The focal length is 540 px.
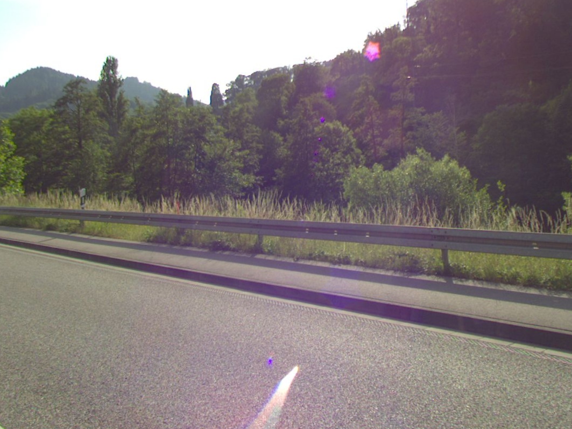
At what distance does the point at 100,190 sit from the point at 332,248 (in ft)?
143

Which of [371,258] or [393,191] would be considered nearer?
[371,258]

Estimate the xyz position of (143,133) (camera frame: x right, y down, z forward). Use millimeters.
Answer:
(-12192, -6793, 46263)

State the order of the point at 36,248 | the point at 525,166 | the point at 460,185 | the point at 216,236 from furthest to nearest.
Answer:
the point at 525,166 → the point at 460,185 → the point at 36,248 → the point at 216,236

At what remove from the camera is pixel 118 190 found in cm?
4248

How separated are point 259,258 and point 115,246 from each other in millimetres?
4631

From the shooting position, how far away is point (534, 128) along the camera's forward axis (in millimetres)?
64995

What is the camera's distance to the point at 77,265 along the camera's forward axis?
10832mm

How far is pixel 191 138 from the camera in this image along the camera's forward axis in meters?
39.6

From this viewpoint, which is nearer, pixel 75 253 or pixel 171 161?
pixel 75 253

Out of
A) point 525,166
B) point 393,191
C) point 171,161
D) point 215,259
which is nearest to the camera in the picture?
point 215,259

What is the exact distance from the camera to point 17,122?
58.2 m

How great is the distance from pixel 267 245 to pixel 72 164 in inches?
1798

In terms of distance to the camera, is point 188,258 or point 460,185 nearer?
point 188,258

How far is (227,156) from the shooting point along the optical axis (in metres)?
40.3

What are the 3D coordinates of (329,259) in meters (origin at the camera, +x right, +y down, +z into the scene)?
(0.72, 0.72, 8.98)

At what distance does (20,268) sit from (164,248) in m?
2.74

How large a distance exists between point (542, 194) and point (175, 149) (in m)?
43.5

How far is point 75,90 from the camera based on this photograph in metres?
56.7

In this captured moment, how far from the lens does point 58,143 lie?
2098 inches

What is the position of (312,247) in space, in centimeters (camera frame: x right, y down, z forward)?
(48, 57, 964)

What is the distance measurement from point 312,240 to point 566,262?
4.27 m

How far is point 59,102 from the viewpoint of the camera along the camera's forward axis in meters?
57.0
